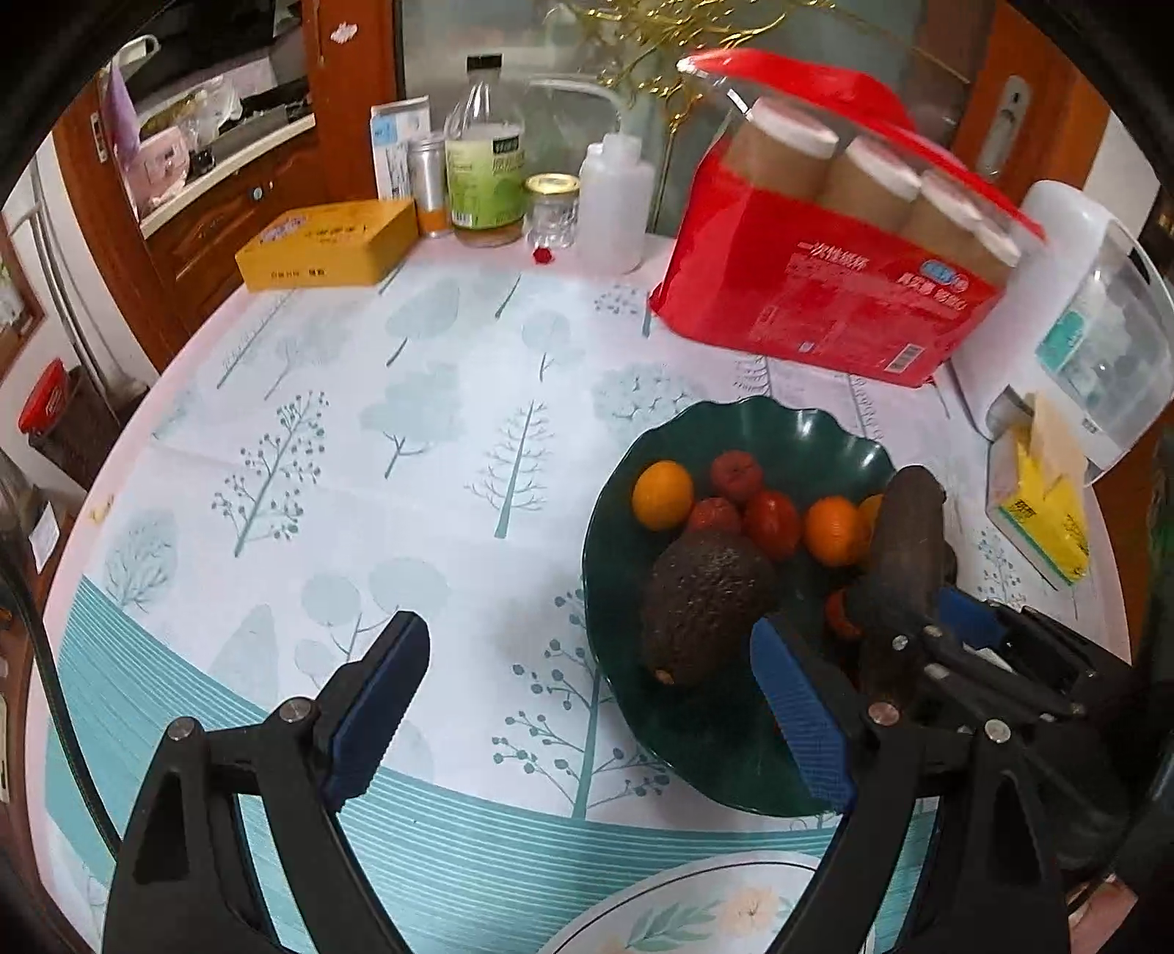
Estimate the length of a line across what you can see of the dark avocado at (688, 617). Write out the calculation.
Actual size: about 6.8 cm
Edges: (648, 670), (748, 541)
Size in pixels = sqrt((748 - 648)^2 + (670 - 541)^2) = 163 px
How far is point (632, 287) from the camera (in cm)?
36.4
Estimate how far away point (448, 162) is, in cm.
31.0
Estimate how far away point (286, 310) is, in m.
0.33
